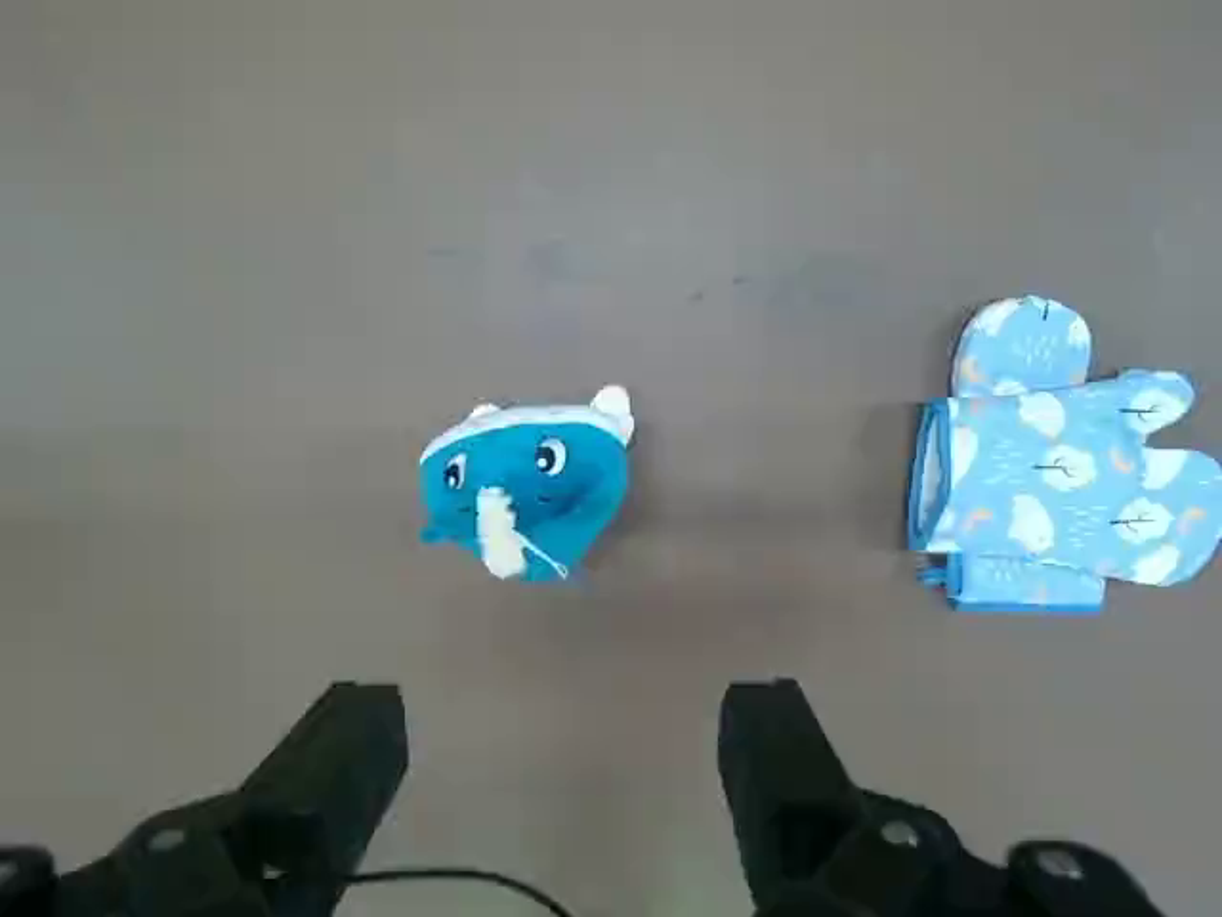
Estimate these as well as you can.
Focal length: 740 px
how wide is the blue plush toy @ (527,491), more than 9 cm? yes
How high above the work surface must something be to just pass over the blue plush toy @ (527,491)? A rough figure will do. 19 cm
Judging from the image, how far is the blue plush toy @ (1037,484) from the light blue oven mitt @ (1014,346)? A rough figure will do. 11 cm
